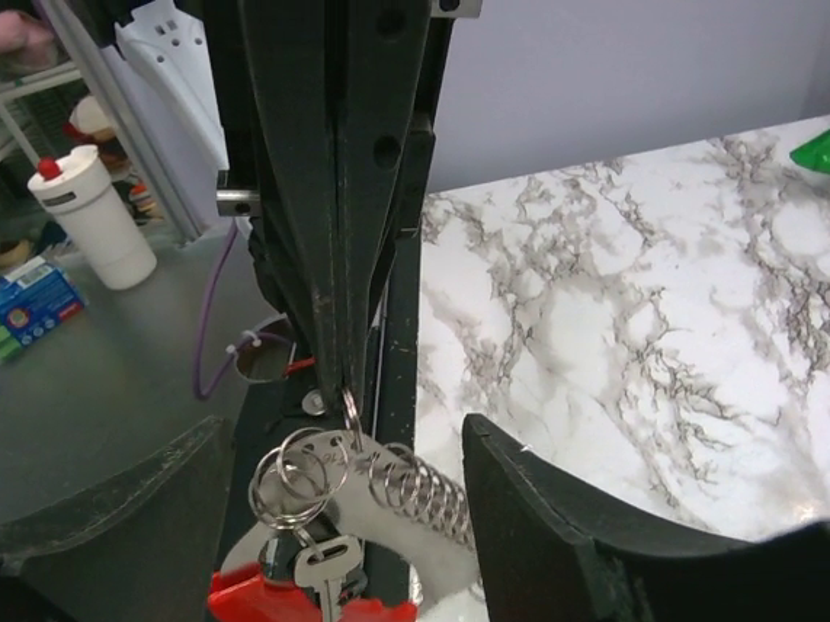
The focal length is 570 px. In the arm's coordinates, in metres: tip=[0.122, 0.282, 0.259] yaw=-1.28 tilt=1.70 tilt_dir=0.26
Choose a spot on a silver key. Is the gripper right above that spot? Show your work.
Silver key: pixel (324, 574)
Where the gripper would land: (386, 525)
Error right in the picture ≈ -0.023 m
Error up in the picture ≈ -0.008 m
Picture right, in the arm's axes = (cos(yaw), sin(yaw)) = (cos(-1.28), sin(-1.28)) = (0.287, -0.958)
Picture up, in the arm's axes = (-sin(yaw), cos(yaw)) = (0.958, 0.287)
Move = error right × picture right + error up × picture up = -0.023 × (0.287, -0.958) + (-0.008) × (0.958, 0.287) = (-0.014, 0.020) m
Target = tip + move = (0.122, 0.282) + (-0.014, 0.020) = (0.108, 0.302) m
Distance to move = √((-0.014)² + 0.020²) = 0.024 m
Lined up (within 0.02 m)? 0.024 ≥ 0.02, so no
